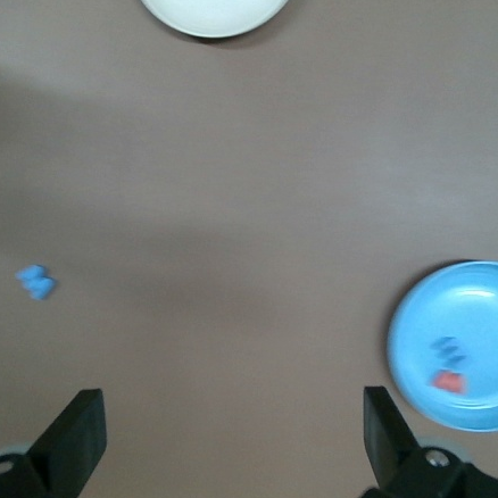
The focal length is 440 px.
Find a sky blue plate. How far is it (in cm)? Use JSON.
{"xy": [482, 334], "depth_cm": 50.9}
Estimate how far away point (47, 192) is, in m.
0.541
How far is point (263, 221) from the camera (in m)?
0.525
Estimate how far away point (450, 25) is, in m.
0.495
